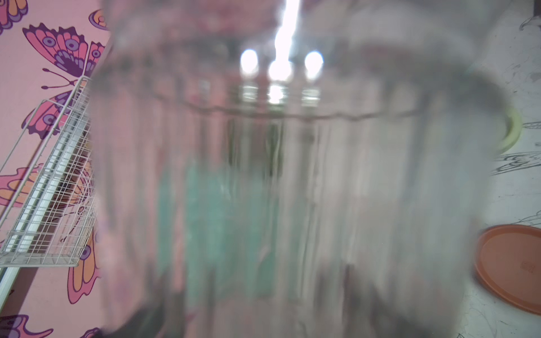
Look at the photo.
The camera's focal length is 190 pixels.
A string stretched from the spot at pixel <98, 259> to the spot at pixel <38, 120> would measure 29.9 centimeters.
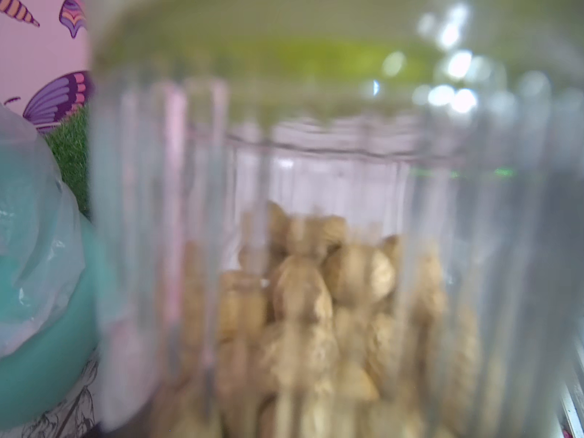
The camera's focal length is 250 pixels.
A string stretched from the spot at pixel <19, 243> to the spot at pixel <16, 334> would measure 5.8 centimeters.
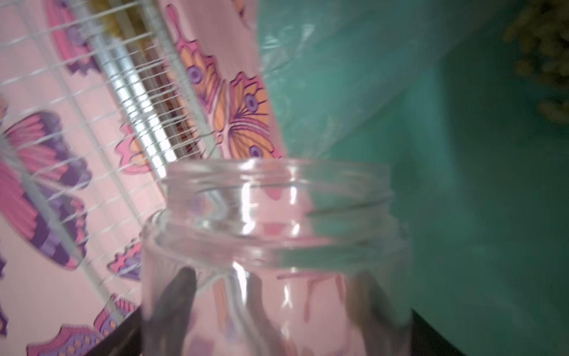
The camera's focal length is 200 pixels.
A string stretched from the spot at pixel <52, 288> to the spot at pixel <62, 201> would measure 13.7 centimeters.
